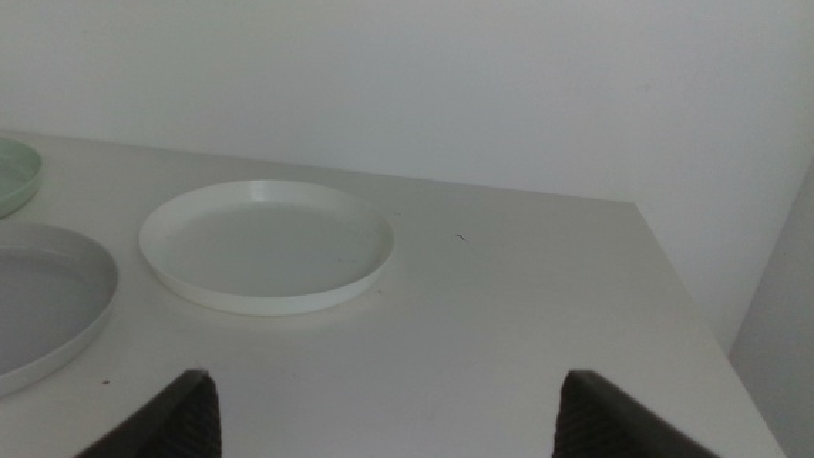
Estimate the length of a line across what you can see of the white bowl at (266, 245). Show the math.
Actual size ≈ 18.4 cm
Edge pixels: (140, 248), (394, 248)
Apparent size = 394 - 140 = 254 px
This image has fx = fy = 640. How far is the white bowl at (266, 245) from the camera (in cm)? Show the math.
Distance from the camera = focal length · actual size / apparent size = 640 · 18.4 / 254 = 46.4 cm
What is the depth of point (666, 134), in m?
0.605
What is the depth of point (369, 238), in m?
0.514
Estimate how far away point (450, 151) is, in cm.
63.6
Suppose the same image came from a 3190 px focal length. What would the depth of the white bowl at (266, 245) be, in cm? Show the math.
Distance from the camera = focal length · actual size / apparent size = 3190 · 18.4 / 254 = 231.1 cm
